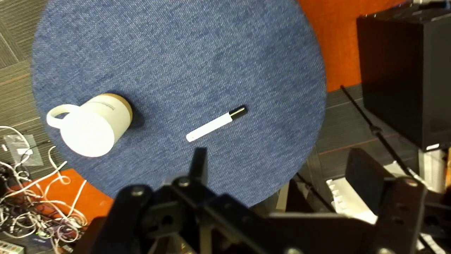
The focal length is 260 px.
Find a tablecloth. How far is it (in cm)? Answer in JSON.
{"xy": [197, 63], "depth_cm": 49.3}
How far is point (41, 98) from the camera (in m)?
0.53
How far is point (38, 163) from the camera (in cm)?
152.9
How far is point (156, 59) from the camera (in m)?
0.49
